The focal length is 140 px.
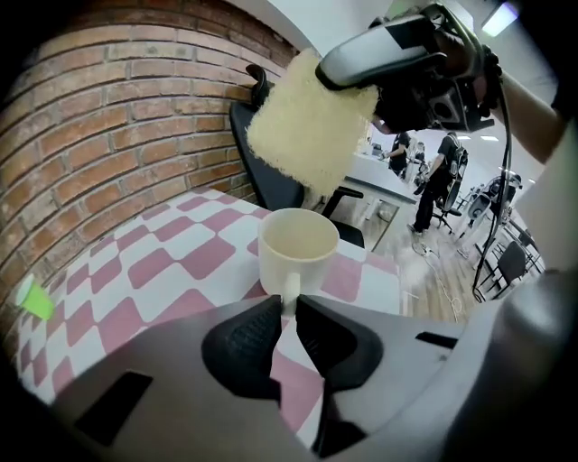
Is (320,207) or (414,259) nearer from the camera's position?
(414,259)

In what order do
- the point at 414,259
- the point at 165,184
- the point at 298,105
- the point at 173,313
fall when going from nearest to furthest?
the point at 298,105
the point at 173,313
the point at 165,184
the point at 414,259

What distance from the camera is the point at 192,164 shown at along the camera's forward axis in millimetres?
374

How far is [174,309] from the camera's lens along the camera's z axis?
132mm

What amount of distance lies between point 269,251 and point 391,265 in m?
0.250

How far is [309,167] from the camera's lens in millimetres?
83

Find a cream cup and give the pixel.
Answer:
[297,249]

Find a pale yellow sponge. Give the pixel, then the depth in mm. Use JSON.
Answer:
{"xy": [311, 122], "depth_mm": 73}

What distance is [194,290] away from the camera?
0.161m

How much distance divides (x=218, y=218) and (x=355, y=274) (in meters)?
0.308

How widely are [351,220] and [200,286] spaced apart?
1.948 m

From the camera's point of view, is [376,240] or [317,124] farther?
[376,240]

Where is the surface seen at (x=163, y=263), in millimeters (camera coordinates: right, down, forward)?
(-216, 57, 183)

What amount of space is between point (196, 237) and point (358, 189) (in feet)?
2.676

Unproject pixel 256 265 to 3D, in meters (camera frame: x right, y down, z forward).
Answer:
(-0.051, 0.057, 0.210)

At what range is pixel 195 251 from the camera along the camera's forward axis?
0.215 metres

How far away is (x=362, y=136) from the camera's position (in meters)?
0.073

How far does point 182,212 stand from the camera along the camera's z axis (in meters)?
0.305

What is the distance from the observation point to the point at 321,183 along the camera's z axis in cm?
8.4
